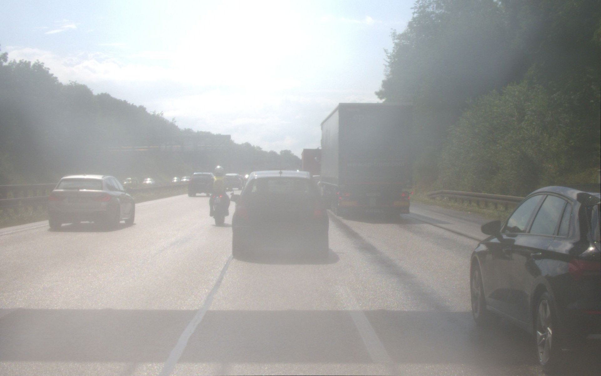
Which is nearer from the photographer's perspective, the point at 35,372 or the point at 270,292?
the point at 35,372

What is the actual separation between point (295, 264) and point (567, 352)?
10.9 metres

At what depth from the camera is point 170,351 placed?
9093mm

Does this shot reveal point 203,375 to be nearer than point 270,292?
Yes

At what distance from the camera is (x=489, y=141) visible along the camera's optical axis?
6269cm

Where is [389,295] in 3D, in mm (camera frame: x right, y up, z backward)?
(1142, -1395, -13497)

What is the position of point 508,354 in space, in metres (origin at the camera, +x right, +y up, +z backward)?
(1.76, -1.42, -8.98)

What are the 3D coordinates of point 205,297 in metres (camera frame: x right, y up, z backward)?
(-1.15, -1.40, -13.36)

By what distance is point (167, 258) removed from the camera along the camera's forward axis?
1892cm

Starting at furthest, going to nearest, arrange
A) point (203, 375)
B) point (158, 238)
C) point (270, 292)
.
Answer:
point (158, 238)
point (270, 292)
point (203, 375)

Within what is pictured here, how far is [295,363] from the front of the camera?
28.7ft

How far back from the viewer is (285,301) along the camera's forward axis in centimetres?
1292

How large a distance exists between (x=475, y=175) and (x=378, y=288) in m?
51.0

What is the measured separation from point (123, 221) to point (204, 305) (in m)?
16.8

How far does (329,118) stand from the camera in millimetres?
36746

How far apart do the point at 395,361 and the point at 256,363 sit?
113cm

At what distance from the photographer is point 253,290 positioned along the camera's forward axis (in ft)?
45.5

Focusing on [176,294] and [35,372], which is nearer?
[35,372]

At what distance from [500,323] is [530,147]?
40.1 meters

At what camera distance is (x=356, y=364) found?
854cm

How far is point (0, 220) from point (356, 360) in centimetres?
2222

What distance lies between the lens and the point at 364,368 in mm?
8453

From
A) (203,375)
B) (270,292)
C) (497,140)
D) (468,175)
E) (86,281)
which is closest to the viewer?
(203,375)
